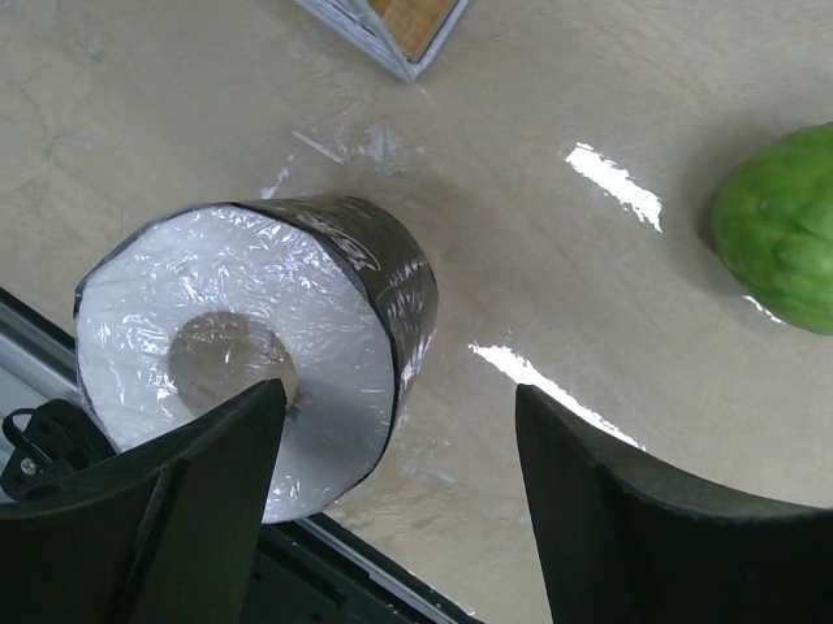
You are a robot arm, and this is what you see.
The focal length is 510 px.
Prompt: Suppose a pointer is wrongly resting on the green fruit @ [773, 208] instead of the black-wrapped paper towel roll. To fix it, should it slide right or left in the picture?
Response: left

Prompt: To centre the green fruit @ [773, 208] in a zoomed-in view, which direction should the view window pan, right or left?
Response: right

